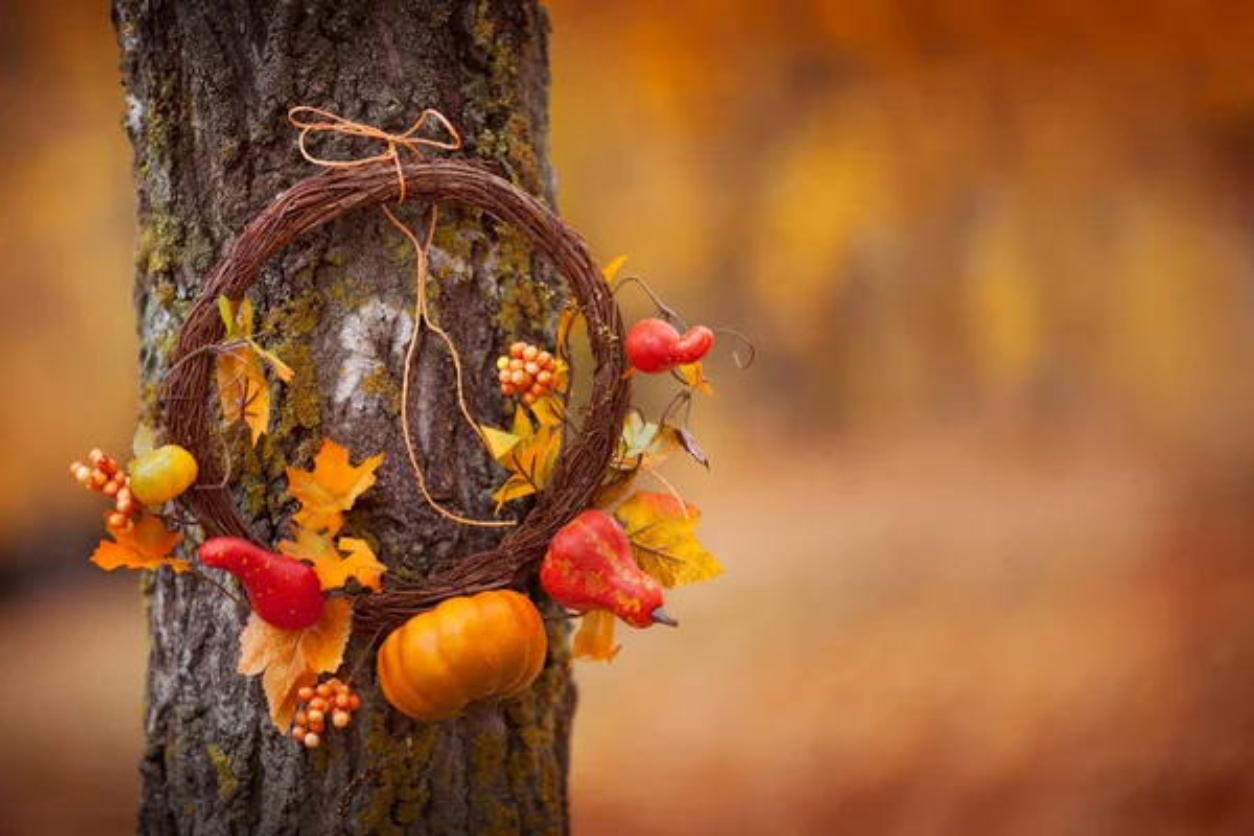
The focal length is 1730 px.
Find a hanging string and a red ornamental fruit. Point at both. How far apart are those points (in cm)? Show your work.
Hanging string: at (419, 249), depth: about 92.7 cm
Red ornamental fruit: at (600, 571), depth: about 91.9 cm
Offset across the image: about 19.7 cm
Depth offset = 92.7 - 91.9 = 0.8 cm
Distance = sqrt(offset across the image^2 + depth offset^2) = sqrt(19.7^2 + 0.8^2) = 19.7 cm
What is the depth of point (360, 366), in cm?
97.1
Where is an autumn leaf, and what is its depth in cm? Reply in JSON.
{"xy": [245, 370], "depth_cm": 91.3}
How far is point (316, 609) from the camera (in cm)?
92.0
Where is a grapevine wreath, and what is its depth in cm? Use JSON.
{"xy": [329, 492], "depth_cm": 93.8}
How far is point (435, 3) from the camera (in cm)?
97.5
